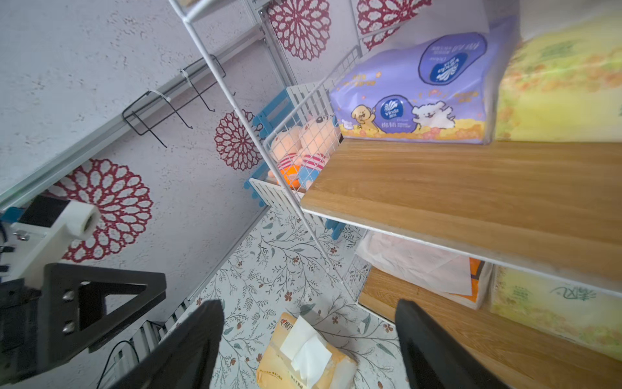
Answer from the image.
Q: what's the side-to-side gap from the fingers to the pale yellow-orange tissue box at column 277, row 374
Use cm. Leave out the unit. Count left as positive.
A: +4.5
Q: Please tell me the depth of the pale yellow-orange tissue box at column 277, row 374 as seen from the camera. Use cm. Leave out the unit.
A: 30.9
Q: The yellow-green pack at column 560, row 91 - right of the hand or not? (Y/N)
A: Y.
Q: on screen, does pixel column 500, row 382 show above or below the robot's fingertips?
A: Below.
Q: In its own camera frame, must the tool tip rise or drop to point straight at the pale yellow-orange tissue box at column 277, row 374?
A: down
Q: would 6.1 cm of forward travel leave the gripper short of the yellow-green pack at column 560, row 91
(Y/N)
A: Y.
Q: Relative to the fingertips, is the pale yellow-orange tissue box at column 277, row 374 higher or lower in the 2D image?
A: Lower.
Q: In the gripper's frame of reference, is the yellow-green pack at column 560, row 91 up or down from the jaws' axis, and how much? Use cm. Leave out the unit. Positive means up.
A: +7.9
